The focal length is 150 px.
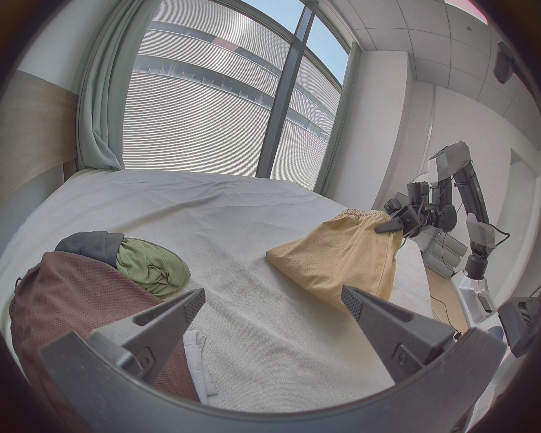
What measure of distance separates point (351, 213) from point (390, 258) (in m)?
0.153

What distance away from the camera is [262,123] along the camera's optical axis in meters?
1.327

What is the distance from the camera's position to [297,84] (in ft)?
4.065

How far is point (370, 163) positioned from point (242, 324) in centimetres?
221.5

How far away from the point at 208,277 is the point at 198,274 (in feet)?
0.067

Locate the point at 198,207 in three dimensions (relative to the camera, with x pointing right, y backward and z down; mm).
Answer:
(-250, -478, -35)

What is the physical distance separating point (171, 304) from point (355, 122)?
2.497 m

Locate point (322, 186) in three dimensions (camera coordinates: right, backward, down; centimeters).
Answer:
(75.5, -204.1, -45.0)

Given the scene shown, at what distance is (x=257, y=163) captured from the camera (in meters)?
1.516

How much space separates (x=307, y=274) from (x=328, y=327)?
0.340 feet

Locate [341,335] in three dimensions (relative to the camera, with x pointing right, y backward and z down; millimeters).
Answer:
(123, -193, 206)

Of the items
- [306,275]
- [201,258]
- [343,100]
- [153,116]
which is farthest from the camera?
[343,100]

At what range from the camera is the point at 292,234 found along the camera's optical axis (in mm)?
485

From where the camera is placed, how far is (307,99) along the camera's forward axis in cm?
139.7

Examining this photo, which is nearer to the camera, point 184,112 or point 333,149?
point 184,112

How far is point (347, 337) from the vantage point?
190 millimetres

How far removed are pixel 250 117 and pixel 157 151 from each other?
875 mm

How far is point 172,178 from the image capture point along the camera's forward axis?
73.4 cm

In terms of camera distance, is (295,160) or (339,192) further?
(339,192)

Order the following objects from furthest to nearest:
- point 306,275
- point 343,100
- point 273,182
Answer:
1. point 343,100
2. point 273,182
3. point 306,275

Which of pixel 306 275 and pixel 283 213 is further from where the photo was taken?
pixel 283 213

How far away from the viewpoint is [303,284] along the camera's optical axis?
25.1cm

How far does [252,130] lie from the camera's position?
1300 millimetres
